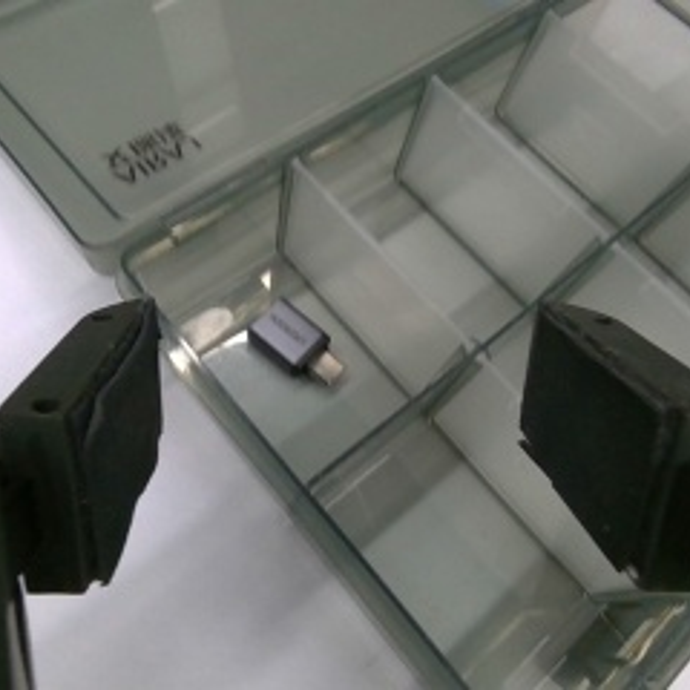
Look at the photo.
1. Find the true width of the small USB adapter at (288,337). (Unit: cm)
1.4
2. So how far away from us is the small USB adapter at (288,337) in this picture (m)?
0.168
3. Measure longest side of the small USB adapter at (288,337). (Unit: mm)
26
